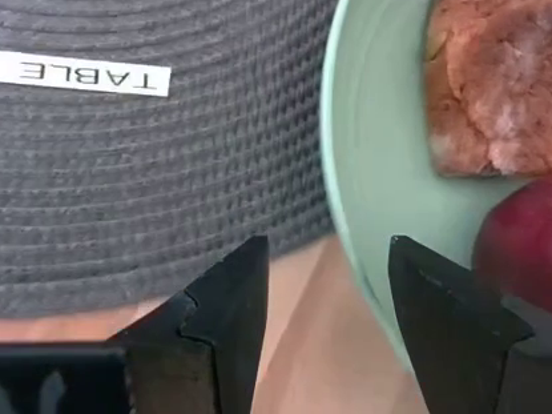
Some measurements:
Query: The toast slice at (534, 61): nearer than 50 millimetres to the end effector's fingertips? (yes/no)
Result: No
